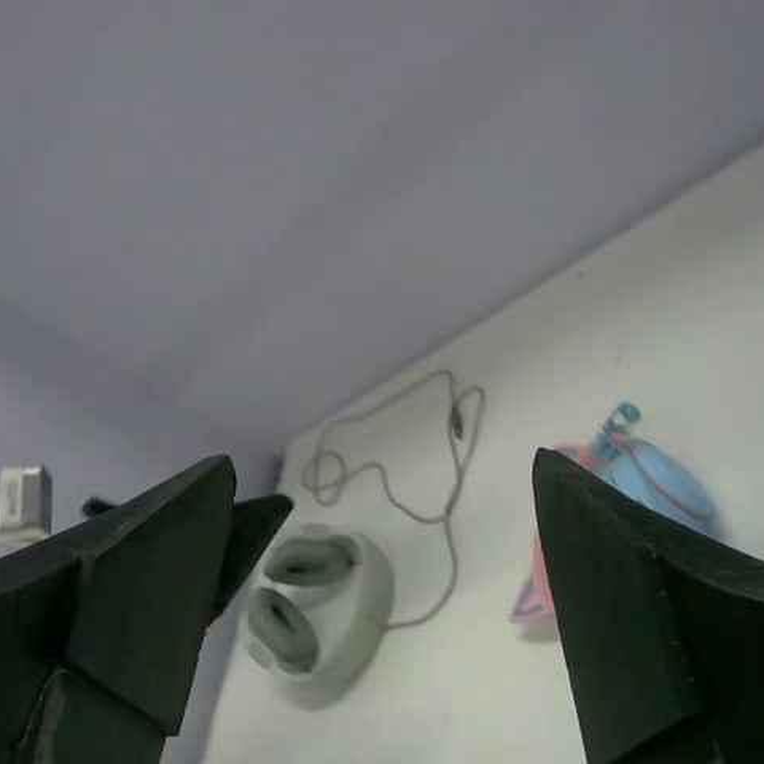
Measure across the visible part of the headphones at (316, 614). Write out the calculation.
True size ≈ 18.2 cm
Opposite edges: (281, 684), (357, 534)
Size in the image = √((357 − 281)² + (684 − 534)²) = 168 px
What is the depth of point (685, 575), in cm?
7.7
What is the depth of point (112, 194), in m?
0.79
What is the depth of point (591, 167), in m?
0.70
